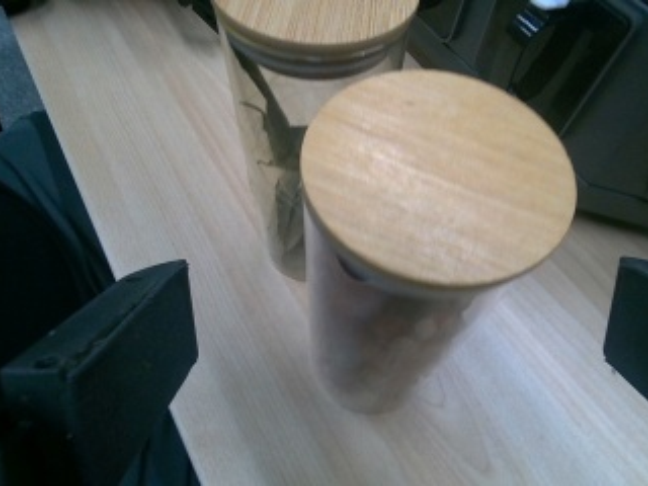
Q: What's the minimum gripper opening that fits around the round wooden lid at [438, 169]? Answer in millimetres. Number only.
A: 65
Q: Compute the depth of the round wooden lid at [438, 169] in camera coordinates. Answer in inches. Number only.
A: 4.1
